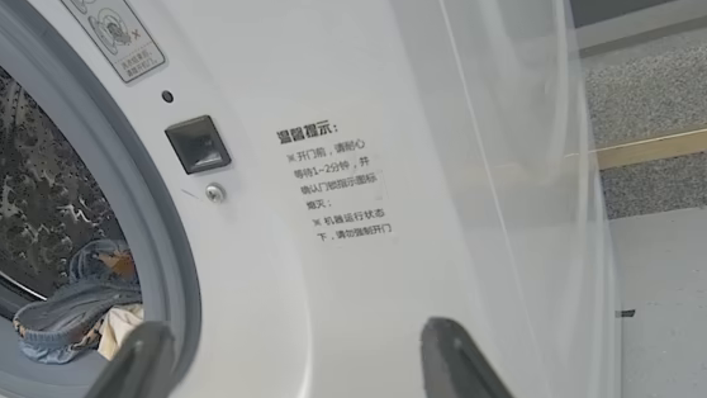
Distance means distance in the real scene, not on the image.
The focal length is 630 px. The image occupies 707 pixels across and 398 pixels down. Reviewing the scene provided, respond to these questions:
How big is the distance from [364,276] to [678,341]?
589 millimetres

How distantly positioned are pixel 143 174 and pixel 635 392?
584mm

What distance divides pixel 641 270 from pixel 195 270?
26.50 inches

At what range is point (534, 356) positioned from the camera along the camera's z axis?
0.300m

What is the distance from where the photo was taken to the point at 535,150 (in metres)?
0.355

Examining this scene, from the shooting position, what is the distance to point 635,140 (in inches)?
33.88

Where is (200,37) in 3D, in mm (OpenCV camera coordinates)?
(-52, -54, 211)

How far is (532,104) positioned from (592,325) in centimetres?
21.9

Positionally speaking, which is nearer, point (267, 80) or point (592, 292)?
point (267, 80)

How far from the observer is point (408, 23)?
0.203 meters

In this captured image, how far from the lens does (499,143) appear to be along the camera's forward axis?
0.287 m

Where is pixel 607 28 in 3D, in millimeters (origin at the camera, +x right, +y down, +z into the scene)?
(423, -283, 1103)

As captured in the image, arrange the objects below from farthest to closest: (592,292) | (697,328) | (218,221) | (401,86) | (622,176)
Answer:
(622,176) → (697,328) → (592,292) → (218,221) → (401,86)

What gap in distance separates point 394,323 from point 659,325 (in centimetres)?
58.6

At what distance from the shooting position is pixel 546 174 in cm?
38.4

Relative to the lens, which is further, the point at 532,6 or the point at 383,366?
the point at 532,6

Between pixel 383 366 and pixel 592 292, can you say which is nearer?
pixel 383 366

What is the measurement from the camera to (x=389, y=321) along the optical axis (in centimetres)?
25.5

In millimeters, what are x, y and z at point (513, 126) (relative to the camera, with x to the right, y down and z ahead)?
(77, -35, 314)

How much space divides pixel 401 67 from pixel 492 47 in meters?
0.108

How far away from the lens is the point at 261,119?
22.2 centimetres

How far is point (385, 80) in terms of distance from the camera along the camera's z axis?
0.662ft

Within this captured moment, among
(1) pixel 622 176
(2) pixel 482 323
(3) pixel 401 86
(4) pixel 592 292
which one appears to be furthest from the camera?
(1) pixel 622 176
